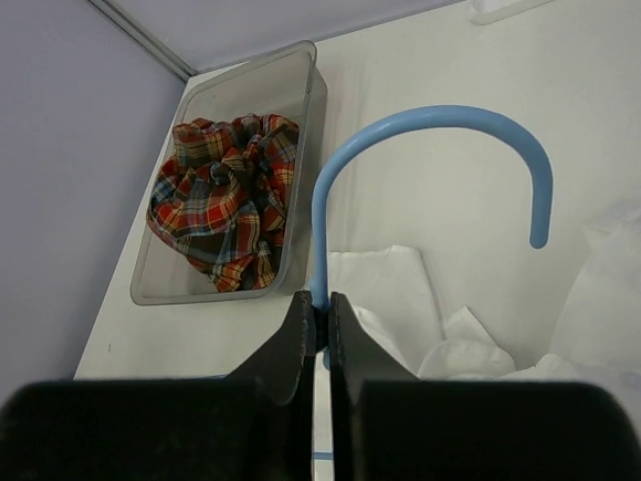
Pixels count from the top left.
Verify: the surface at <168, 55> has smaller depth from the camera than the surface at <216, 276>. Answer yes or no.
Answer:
No
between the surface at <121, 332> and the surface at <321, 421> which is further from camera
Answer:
The surface at <121, 332>
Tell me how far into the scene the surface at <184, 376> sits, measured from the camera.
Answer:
67.4 cm
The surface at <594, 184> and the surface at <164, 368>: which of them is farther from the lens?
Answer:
The surface at <164, 368>
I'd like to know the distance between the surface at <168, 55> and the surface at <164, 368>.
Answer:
69.9 cm
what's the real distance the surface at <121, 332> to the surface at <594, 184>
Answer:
78.4 cm
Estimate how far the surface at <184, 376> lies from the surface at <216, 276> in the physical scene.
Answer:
16.8 cm
